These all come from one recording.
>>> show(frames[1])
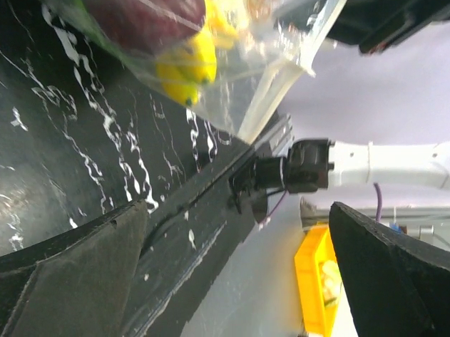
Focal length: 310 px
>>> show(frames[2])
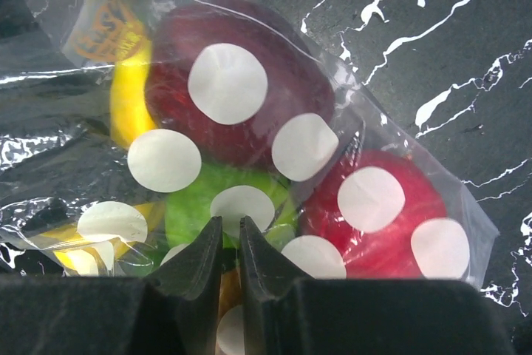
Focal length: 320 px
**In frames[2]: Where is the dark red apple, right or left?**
Right

